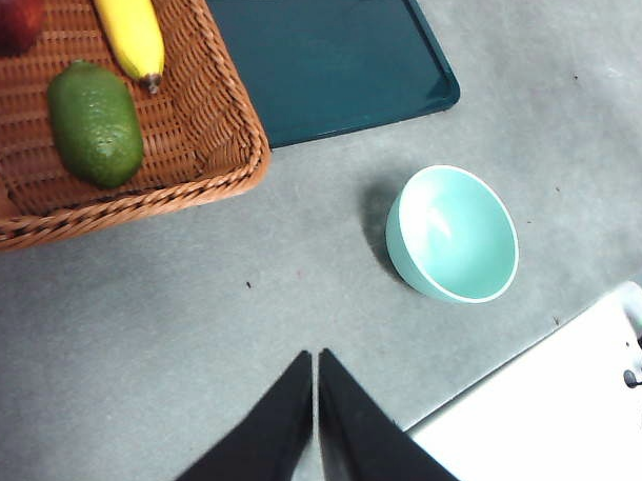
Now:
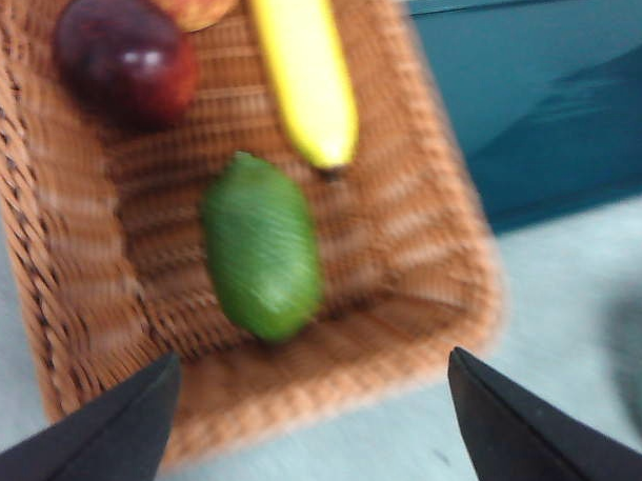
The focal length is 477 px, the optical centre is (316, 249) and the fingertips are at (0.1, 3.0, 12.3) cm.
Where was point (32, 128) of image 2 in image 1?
out of view
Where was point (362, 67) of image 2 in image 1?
[171, 15]
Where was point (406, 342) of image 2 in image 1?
[204, 179]
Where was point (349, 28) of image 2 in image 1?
out of view
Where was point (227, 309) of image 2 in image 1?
[70, 164]
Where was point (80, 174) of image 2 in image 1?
out of view
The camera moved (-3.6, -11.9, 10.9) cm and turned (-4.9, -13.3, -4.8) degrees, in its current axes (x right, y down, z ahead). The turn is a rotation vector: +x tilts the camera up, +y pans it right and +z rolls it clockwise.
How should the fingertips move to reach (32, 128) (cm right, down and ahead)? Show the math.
Same point in image 1: out of view, so can't triangulate
Estimated depth: about 20.3 cm
Right of the camera = (x - centre x) * depth / focal length = (32 - 316) * 20.3 / 477 = -12.1 cm
Down from the camera = (y - centre y) * depth / focal length = (128 - 249) * 20.3 / 477 = -5.1 cm
Offset = (right, down, depth) - fingertips = (-12.1, -5.1, 20.3) - (0.1, 3.0, 12.3) = (-12.2, -8.1, 8.0) cm
Is that point where the fingertips would close? no
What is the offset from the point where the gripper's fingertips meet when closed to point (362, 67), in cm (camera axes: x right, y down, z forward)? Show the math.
Same point in image 1: (171, 15)
Lens distortion: small
Without the rotation = (171, 15) rotated by (4.9, 13.3, 4.8) degrees = (304, -35)
Parallax in y = -35 - 67 = -102 px
Pixels from centre = -35 - 249 = -284 px
Depth = (focal length * move down - pixels from centre * move ahead) / parallax = (477 * (-11.9) - (-284) * 10.9) / (-102) = (-5676.3 - (-3095.6)) / (-102) = -2580.7 / (-102) = 25.3 cm
Right of the camera = (x - centre x) * depth / focal length = (362 - 316) * 25.3 / 477 = 2.4 cm
Down from the camera = (y - centre y) * depth / focal length = (67 - 249) * 25.3 / 477 = -9.7 cm
Offset = (right, down, depth) - fingertips = (2.4, -9.7, 25.3) - (0.1, 3.0, 12.3) = (2.3, -12.7, 13.0) cm
Is that point where the fingertips would close? no
